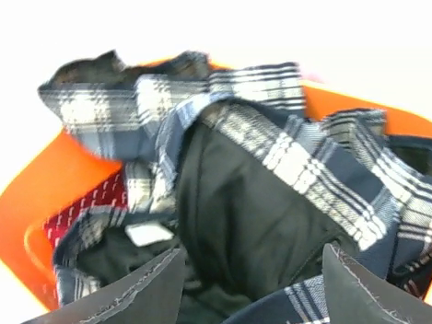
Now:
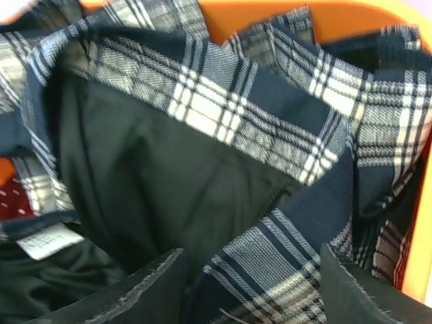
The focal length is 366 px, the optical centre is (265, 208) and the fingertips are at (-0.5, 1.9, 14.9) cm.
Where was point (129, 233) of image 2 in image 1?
[211, 241]
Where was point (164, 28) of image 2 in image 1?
[271, 99]
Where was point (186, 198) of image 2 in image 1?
[261, 226]
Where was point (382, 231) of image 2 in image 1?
[405, 287]
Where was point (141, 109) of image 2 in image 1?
[245, 157]
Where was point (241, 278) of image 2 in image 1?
[308, 303]
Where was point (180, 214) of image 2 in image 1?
[253, 237]
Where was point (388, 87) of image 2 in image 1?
[430, 187]
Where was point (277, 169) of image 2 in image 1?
[334, 221]
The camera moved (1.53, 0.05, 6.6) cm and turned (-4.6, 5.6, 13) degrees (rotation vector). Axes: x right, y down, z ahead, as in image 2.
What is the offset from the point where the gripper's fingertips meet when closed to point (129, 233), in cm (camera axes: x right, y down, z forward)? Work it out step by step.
Match in image 1: (211, 241)
Lens distortion: small
Without the rotation = (211, 241) rotated by (4.6, -5.6, -13) degrees = (180, 228)
Shift in x = 180 - 129 = 51 px
Pixels from centre = 180 - 265 = -85 px
Depth = (focal length * move right - pixels from centre * move ahead) / shift = (366 * 1.53 - (-85) * 6.6) / 51 = (559.98 - (-561)) / 51 = 1120.98 / 51 = 22.0 cm
Right of the camera = (x - centre x) * depth / focal length = (129 - 265) * 22.0 / 366 = -8.2 cm
Down from the camera = (y - centre y) * depth / focal length = (233 - 208) * 22.0 / 366 = 1.5 cm
Offset = (right, down, depth) - fingertips = (-8.2, 1.5, 22.0) - (-0.5, 1.9, 14.9) = (-7.7, -0.4, 7.1) cm
Is that point where the fingertips would close? no
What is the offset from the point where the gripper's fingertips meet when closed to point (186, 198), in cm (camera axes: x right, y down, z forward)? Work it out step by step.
Match in image 1: (261, 226)
Lens distortion: small
Without the rotation = (261, 226) rotated by (4.6, -5.6, -13) degrees = (226, 201)
Shift in x = 226 - 186 = 40 px
Pixels from centre = 226 - 265 = -39 px
Depth = (focal length * move right - pixels from centre * move ahead) / shift = (366 * 1.53 - (-39) * 6.6) / 40 = (559.98 - (-257.4)) / 40 = 817.38 / 40 = 20.4 cm
Right of the camera = (x - centre x) * depth / focal length = (186 - 265) * 20.4 / 366 = -4.4 cm
Down from the camera = (y - centre y) * depth / focal length = (198 - 208) * 20.4 / 366 = -0.6 cm
Offset = (right, down, depth) - fingertips = (-4.4, -0.6, 20.4) - (-0.5, 1.9, 14.9) = (-3.9, -2.5, 5.5) cm
Is that point where the fingertips would close? no
